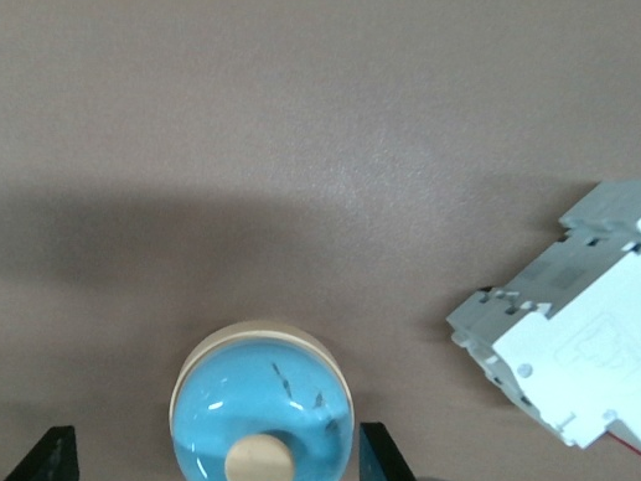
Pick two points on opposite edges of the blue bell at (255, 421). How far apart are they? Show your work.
Real size ≈ 5.6 cm
Endpoints: (170, 421), (353, 421)
Size in the image = 353 − 170 = 183 px
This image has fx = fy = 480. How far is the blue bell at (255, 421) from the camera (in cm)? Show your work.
Depth = focal length × real size / size in the image = 480 × 5.6 / 183 = 14.7 cm
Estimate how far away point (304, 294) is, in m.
0.168
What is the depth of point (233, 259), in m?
0.167
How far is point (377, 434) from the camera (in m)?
0.140
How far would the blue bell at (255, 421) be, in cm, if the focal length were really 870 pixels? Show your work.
Depth = focal length × real size / size in the image = 870 × 5.6 / 183 = 26.6 cm
